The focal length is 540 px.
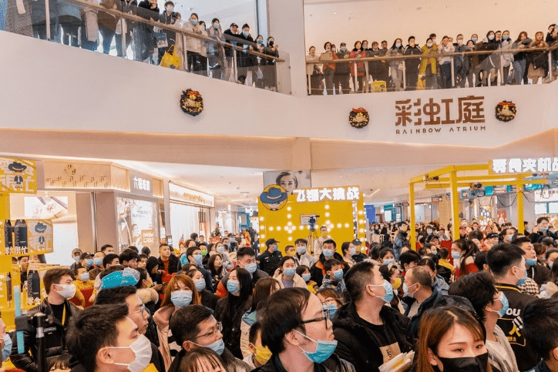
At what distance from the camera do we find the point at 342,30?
20767 millimetres

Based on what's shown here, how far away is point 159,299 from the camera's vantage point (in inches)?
243

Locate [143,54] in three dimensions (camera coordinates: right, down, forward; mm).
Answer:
(-2838, -2745, 11572)

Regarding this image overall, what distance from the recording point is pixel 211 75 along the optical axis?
12682 millimetres

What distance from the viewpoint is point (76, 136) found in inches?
443

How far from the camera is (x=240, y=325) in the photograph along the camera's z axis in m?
5.33

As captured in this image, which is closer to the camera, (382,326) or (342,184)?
(382,326)

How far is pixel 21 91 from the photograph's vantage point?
9.66 m

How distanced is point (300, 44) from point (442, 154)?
16.5ft

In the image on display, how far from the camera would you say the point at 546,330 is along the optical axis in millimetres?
2245

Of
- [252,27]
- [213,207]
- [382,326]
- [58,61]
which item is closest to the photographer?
[382,326]

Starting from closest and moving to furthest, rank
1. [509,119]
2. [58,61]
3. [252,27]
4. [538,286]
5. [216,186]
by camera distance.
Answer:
[538,286]
[58,61]
[509,119]
[252,27]
[216,186]

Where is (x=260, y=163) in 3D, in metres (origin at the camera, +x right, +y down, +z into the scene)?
(-0.49, -0.56, 14.14)

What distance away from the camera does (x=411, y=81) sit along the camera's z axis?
46.9ft

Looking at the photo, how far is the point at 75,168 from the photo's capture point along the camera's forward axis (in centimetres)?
1219

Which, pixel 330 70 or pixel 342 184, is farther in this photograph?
pixel 342 184

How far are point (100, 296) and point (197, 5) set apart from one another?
15.9m

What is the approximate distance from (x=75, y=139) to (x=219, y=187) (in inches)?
459

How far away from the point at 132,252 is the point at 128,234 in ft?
21.2

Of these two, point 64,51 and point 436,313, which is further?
point 64,51

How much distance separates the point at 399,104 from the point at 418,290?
10.4m

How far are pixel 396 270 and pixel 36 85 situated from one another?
7212mm

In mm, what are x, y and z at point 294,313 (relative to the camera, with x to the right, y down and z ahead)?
(72, 588, 2447)
